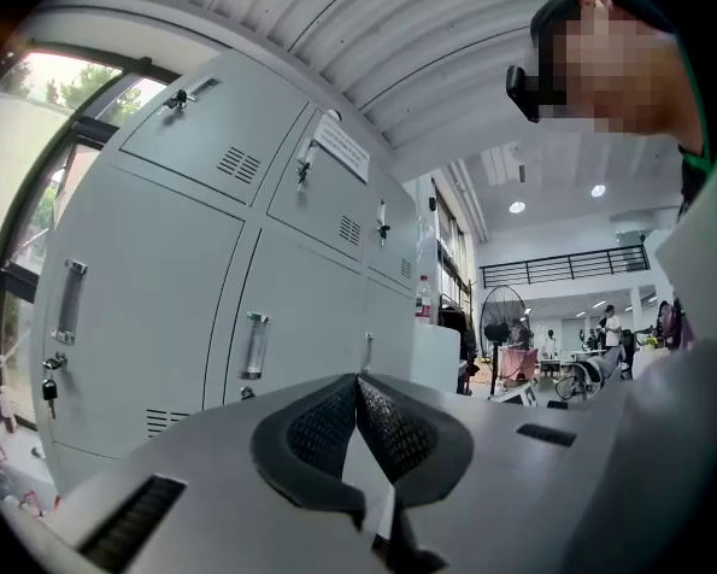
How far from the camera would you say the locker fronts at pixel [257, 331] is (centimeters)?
27.5 centimeters

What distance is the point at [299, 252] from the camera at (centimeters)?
35.0 centimeters

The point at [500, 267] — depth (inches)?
207.3 inches

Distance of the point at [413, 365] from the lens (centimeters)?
65.8 centimeters

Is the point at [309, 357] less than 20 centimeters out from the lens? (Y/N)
N

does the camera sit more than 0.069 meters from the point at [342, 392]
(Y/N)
Y

